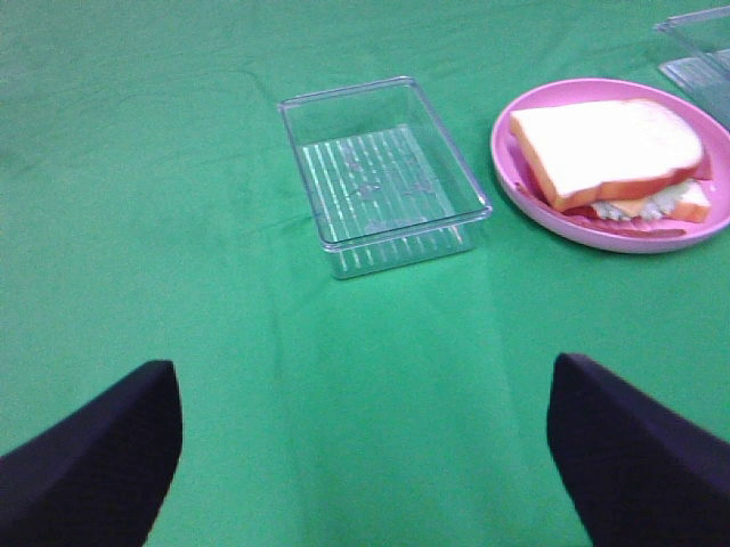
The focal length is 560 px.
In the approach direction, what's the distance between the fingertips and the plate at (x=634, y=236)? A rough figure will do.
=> Approximately 30 centimetres.
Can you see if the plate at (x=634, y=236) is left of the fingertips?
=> No.
